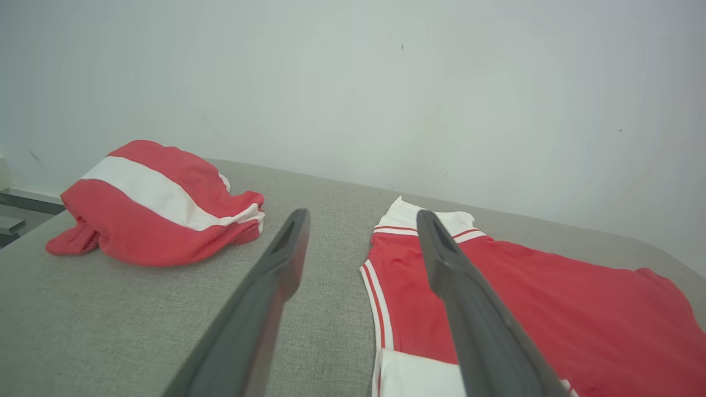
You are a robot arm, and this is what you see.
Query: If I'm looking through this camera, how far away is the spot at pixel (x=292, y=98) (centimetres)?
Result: 58.6cm from the camera.
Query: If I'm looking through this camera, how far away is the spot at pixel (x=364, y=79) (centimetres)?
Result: 57.1cm from the camera.
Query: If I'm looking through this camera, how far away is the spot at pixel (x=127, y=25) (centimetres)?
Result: 51.6cm from the camera.
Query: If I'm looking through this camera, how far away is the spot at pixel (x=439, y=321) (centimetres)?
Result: 23.5cm from the camera.
